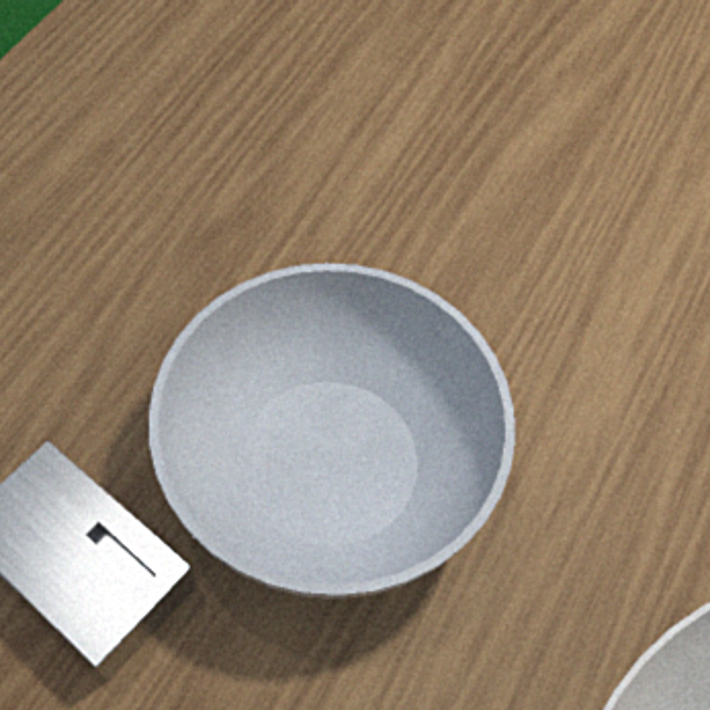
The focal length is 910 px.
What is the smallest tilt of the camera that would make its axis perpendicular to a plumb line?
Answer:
60 deg.
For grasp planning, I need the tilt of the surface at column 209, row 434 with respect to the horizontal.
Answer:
46 deg.
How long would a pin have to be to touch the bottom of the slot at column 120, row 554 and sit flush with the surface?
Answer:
8 mm.
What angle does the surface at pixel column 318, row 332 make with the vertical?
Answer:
38 deg.
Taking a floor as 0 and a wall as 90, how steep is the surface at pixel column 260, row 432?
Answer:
4 deg.
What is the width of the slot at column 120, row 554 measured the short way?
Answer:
6 mm.
